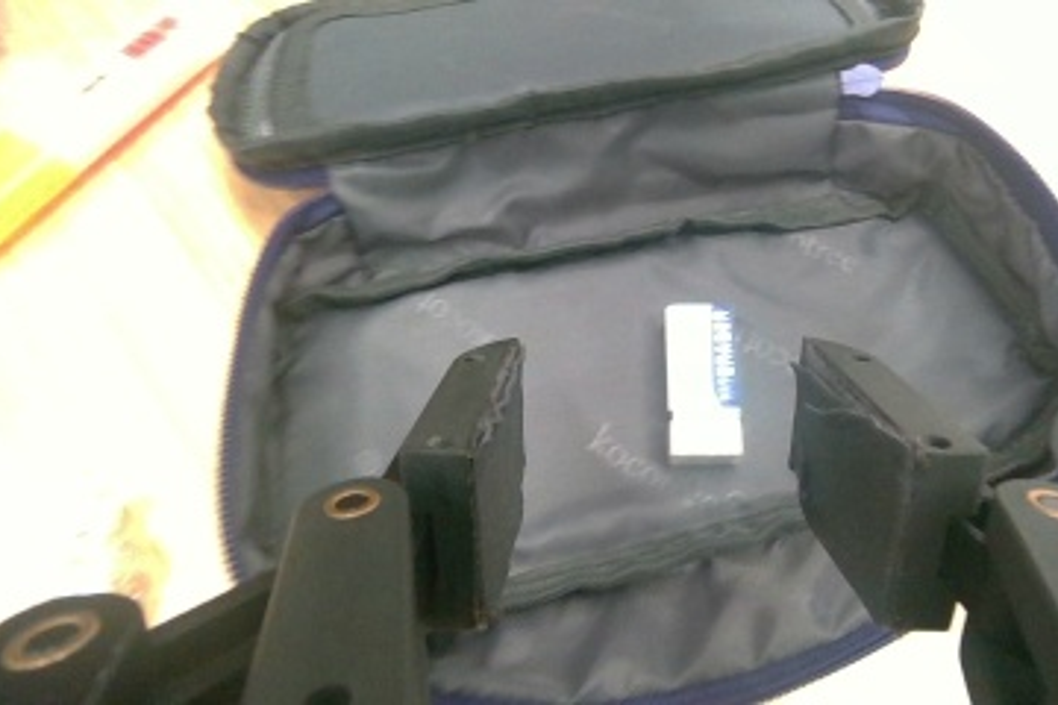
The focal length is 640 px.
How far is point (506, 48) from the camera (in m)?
0.20
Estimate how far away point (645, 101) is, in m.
0.18
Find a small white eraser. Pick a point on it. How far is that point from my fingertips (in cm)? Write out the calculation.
Where the fingertips would meet: at (654, 400), depth ≈ 11.2 cm
Small white eraser: at (709, 383), depth ≈ 16.3 cm
Ahead = object depth - fingertip depth = 16.3 - 11.2 = 5.1 cm
Right of the fingertips ≈ 1.8 cm
Down from the fingertips ≈ -0.1 cm
Straight-line distance = √(ahead² + right² + down²) = √(5.1² + 1.8² + (-0.1)²) = 5.4 cm
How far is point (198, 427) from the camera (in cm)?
17.5
